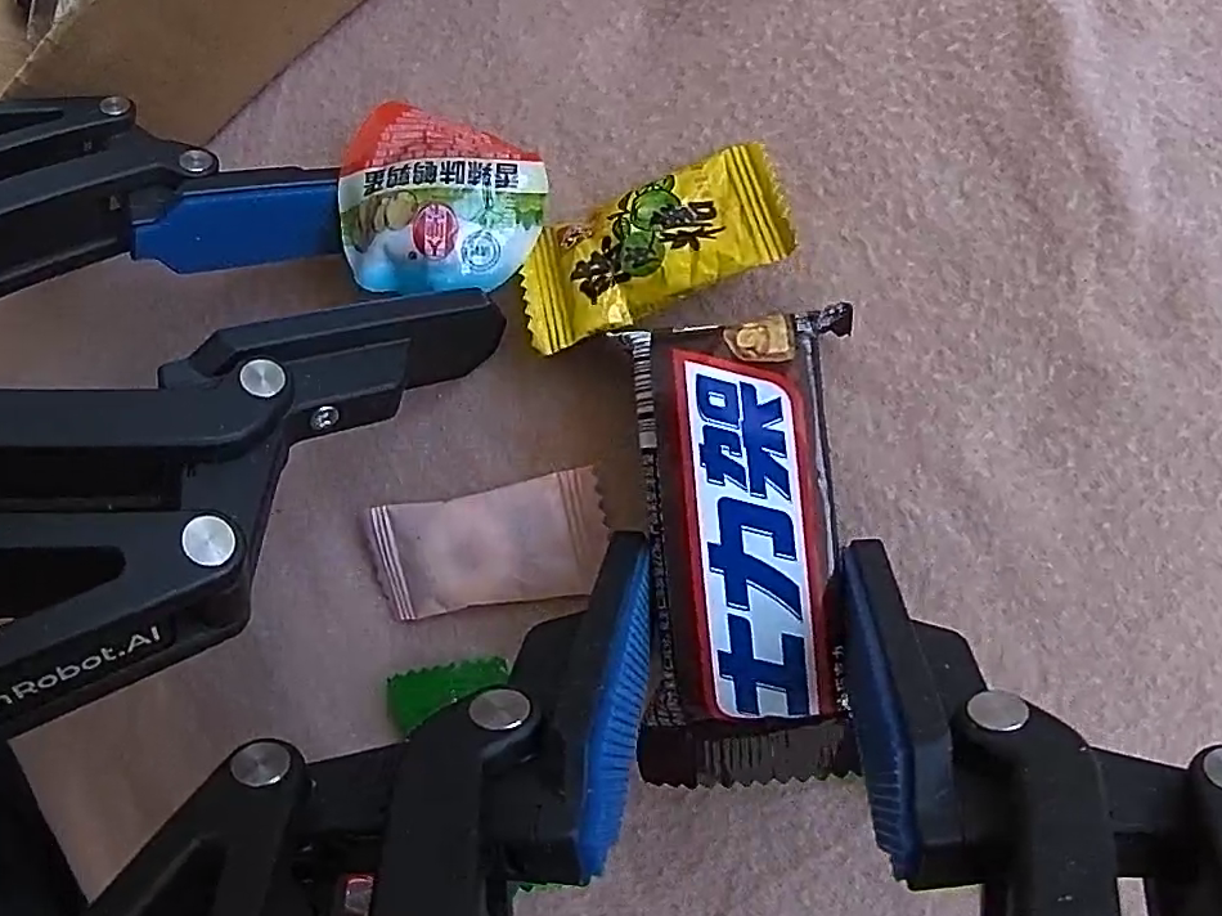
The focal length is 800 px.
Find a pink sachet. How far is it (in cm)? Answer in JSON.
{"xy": [521, 543], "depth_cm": 13.7}
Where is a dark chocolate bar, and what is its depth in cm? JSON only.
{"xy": [749, 705], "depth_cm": 10.4}
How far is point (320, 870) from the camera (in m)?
0.06
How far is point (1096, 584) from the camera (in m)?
0.12
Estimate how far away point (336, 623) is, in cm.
14.0
